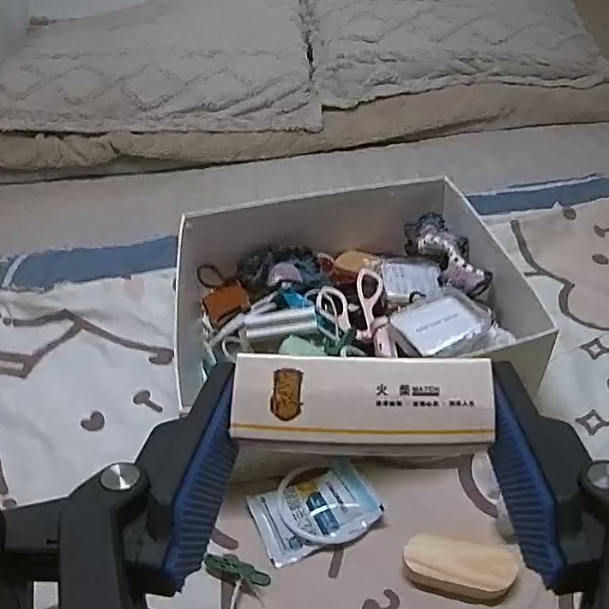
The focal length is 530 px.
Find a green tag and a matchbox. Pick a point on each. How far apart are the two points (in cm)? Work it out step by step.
Green tag: at (239, 569), depth ≈ 33.7 cm
Matchbox: at (364, 400), depth ≈ 10.5 cm
Difference across the image ≈ 23.6 cm
Depth difference = 33.7 − 10.5 = 23.2 cm
Distance = √(difference across the image² + depth difference²) = √(23.6² + 23.2²) = 33.1 cm
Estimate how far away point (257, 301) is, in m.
0.553
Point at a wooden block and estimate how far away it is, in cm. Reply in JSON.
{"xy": [462, 568], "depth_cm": 32.6}
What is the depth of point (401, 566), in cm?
34.8
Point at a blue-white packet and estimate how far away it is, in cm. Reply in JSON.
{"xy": [316, 512], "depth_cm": 38.2}
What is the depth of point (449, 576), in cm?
32.0
